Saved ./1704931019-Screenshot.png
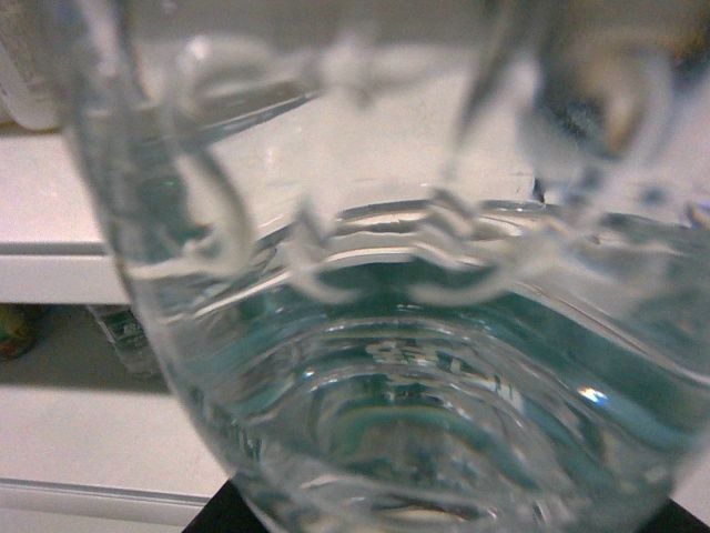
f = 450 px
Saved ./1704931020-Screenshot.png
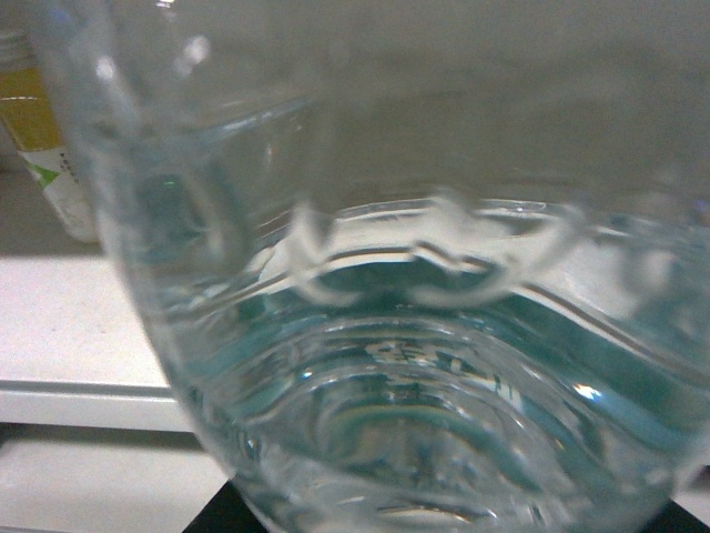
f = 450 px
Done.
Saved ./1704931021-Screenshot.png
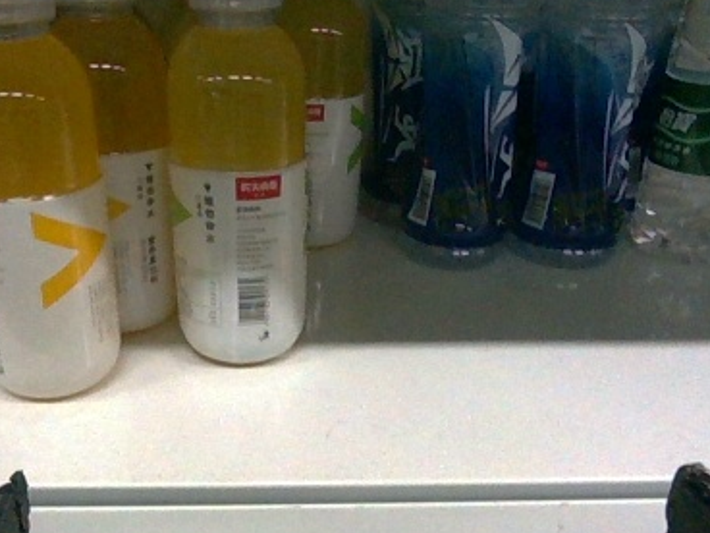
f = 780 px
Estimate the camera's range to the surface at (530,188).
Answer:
around 50.6 centimeters
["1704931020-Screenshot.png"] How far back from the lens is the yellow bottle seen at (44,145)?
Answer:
around 36.7 centimeters
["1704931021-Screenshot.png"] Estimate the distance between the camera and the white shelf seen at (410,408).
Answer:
around 36.4 centimeters
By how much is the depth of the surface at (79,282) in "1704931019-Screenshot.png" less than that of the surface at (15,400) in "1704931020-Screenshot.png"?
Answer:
7.5 centimeters
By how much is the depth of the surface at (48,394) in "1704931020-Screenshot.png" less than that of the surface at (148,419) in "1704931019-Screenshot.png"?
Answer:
19.1 centimeters
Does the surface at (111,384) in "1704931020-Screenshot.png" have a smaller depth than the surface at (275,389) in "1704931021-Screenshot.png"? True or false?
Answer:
true
